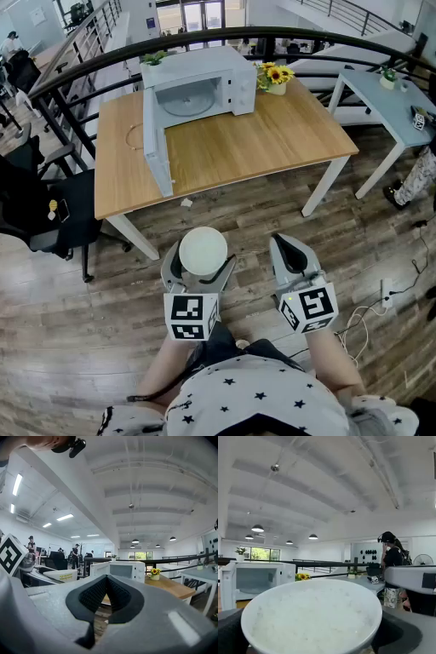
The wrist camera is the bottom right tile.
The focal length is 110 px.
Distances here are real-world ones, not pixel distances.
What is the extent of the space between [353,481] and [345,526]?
9.237 ft

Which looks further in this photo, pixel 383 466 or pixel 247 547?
pixel 247 547

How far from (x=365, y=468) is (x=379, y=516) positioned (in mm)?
2865

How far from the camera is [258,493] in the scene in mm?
3980

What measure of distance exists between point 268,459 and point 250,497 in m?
2.112

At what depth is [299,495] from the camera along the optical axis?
176.82 inches

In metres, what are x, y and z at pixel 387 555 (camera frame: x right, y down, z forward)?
(0.879, 0.141, 1.513)

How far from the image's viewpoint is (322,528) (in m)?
6.848

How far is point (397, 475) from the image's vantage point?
2749 millimetres

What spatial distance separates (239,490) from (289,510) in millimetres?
2600

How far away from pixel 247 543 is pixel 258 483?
149.95 inches

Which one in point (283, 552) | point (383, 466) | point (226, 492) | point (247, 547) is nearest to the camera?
point (383, 466)

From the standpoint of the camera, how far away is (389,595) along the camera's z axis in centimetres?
140.2

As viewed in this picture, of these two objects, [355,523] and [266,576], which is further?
[355,523]

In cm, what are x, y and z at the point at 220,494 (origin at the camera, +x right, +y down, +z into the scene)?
(-307.5, -162.1, 225.3)

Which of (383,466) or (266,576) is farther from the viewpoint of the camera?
(383,466)

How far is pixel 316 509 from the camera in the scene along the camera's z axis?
5793 mm

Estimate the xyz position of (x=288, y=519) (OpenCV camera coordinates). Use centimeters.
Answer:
(-220.3, -152.1, 610.9)

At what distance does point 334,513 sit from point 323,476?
2946mm

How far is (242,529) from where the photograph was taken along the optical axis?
5.545 meters

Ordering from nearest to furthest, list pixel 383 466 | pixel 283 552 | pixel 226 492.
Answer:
pixel 383 466 → pixel 226 492 → pixel 283 552

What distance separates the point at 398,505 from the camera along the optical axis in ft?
13.710

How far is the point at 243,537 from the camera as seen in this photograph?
554.8 cm
